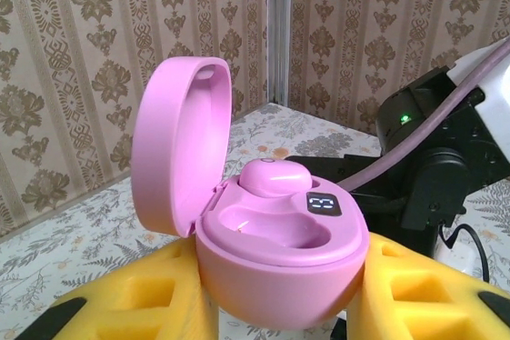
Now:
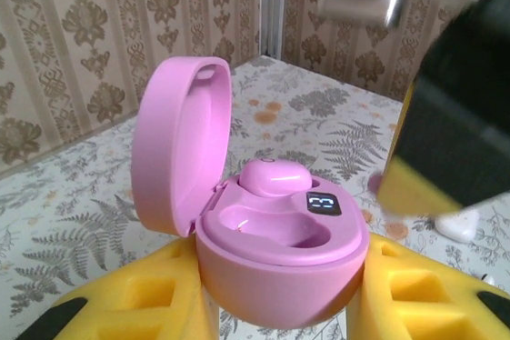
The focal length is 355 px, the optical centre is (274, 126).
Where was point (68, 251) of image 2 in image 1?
hidden
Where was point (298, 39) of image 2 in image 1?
[303, 87]
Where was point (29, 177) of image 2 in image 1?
[58, 223]
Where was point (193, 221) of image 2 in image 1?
on the gripper
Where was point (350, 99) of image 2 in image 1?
[353, 143]
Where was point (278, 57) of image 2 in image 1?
[285, 104]
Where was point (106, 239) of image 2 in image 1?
hidden
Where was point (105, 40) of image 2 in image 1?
[127, 96]
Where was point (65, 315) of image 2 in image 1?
on the gripper
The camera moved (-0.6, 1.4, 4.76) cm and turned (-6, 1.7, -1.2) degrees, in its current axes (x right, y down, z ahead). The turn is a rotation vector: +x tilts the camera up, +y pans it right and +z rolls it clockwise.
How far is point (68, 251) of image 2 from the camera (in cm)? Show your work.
Match in image 1: hidden, so can't triangulate
Estimated depth ≈ 37.7 cm
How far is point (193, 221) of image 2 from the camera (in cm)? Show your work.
Match in image 1: it moves with the camera, so can't triangulate
Estimated depth ≈ 8.1 cm
